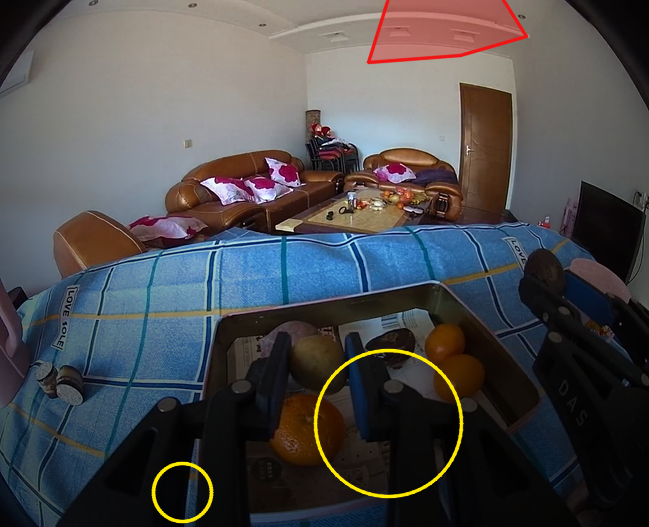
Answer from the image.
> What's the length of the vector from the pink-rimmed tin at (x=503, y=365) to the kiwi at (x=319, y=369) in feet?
~0.5 ft
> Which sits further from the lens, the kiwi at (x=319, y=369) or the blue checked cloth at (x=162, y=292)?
the blue checked cloth
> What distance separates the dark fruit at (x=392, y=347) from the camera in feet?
~0.6 ft
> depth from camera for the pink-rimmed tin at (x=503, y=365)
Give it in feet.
~0.4 ft
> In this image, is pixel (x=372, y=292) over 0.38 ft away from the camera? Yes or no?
yes
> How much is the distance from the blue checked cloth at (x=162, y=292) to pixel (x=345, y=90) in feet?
~14.7 ft
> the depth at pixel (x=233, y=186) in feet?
~6.5 ft
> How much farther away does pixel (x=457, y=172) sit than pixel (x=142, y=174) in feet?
~5.1 ft
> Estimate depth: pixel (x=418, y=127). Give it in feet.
~10.4 ft
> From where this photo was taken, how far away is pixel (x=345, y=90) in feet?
~10.8 ft
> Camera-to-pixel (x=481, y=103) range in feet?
~8.3 ft
